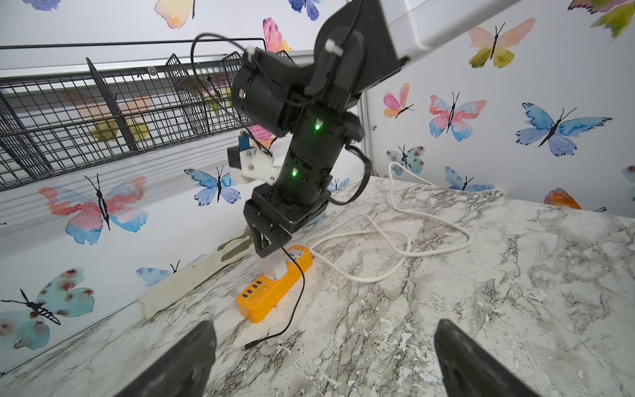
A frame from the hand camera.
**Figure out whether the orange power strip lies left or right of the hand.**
left

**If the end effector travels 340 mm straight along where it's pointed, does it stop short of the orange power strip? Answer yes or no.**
No

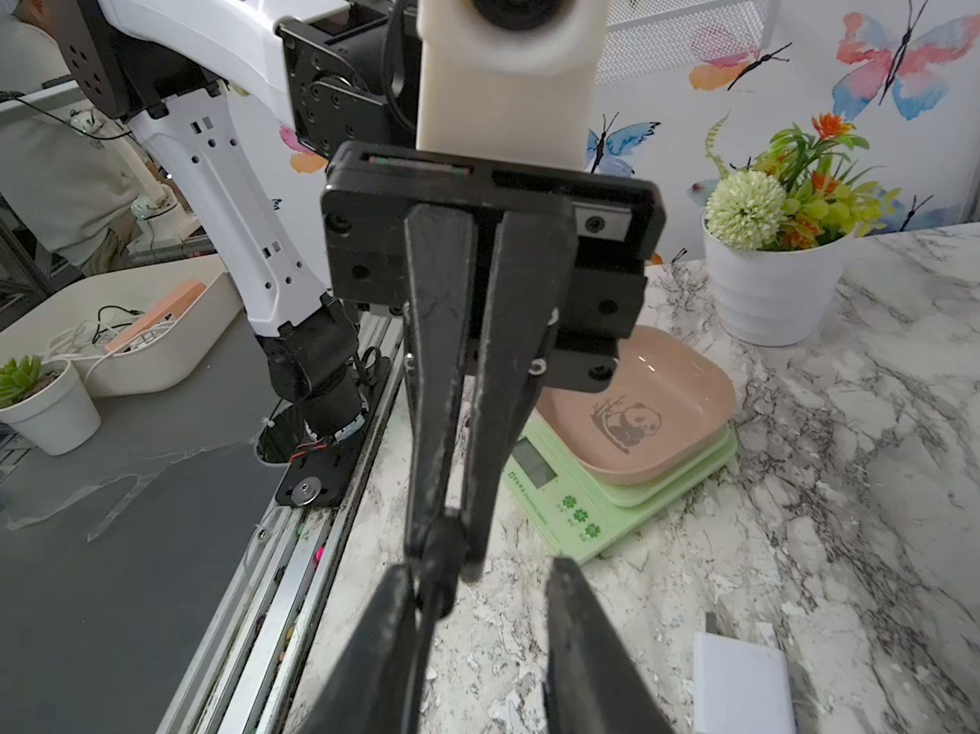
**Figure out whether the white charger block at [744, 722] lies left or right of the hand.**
right

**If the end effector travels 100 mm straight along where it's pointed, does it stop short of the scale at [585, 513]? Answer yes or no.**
Yes

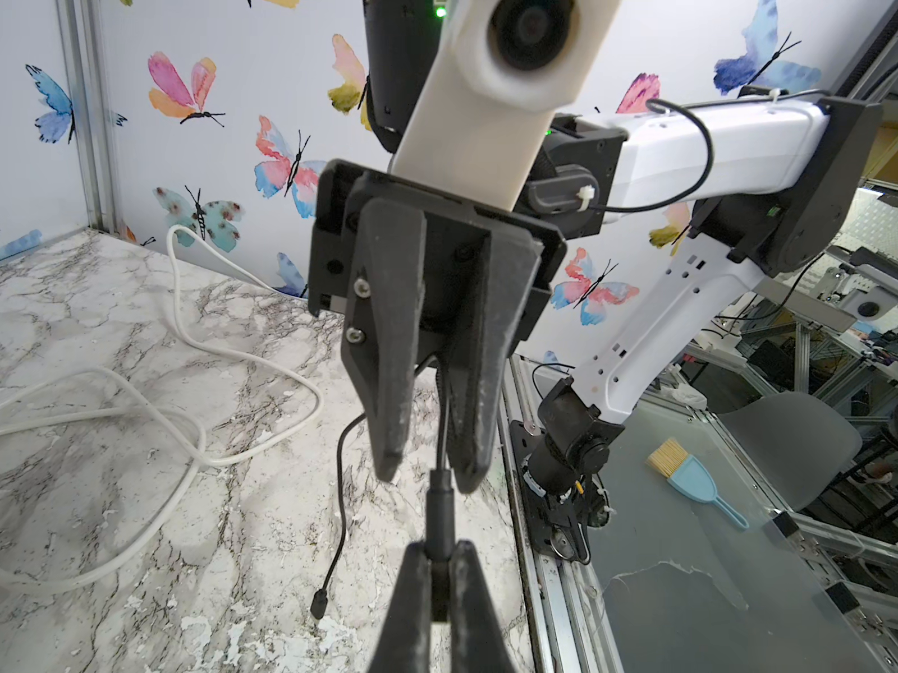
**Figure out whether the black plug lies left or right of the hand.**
left

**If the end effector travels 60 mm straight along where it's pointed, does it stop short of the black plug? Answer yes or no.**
Yes

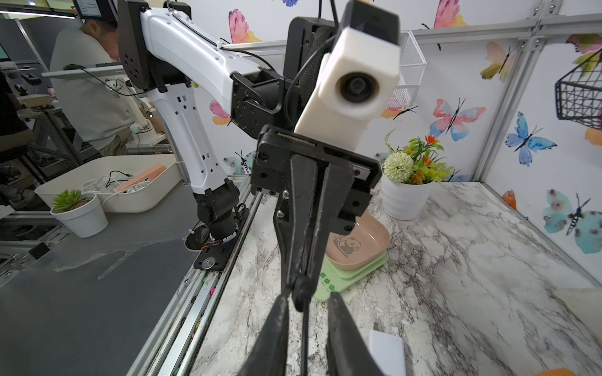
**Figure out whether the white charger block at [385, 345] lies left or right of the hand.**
right

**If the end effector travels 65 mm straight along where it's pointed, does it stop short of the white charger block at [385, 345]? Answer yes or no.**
Yes

